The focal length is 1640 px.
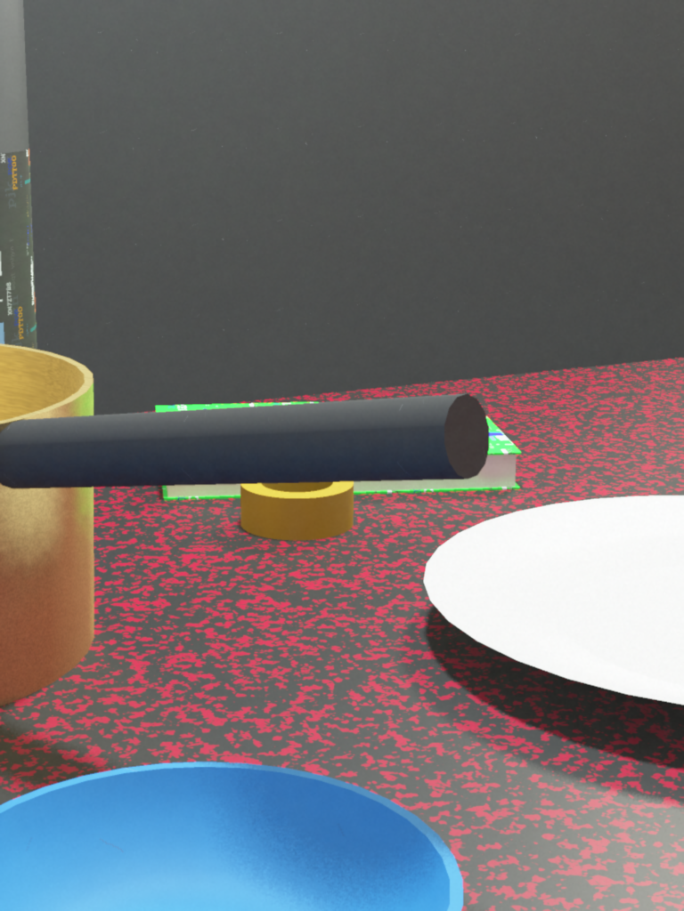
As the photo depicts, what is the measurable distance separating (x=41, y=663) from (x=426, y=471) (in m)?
0.19

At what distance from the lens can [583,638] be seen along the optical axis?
0.59m

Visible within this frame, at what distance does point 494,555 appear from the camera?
648mm

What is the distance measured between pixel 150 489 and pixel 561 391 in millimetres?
319

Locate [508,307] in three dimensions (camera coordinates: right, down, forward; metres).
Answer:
(0.130, -0.116, 1.291)

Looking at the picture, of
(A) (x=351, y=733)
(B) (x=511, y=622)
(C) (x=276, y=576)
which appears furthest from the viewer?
(C) (x=276, y=576)

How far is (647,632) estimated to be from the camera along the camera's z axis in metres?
0.60

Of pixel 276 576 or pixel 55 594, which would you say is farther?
pixel 276 576

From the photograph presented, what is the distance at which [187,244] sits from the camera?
3.798 ft

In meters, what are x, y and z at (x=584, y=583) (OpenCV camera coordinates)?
(0.096, 0.050, 0.648)

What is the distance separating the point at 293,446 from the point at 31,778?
134 mm

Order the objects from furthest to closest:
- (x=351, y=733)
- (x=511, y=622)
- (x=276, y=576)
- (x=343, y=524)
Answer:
(x=343, y=524) → (x=276, y=576) → (x=511, y=622) → (x=351, y=733)

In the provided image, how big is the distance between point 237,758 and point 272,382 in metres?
0.73

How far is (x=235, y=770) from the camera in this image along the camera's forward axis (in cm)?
43.6

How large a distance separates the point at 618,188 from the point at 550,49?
0.13m

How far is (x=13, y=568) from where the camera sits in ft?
1.74

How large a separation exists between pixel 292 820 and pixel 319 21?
0.84 m

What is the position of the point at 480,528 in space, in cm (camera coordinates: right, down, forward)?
(5.6, 2.9, 66.8)

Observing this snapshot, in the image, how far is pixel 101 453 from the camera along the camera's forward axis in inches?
19.12

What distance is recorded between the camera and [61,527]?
55.0cm

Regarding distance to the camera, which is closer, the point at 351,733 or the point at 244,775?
the point at 244,775

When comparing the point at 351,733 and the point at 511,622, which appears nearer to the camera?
the point at 351,733

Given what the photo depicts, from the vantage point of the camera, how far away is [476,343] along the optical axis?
128.5cm
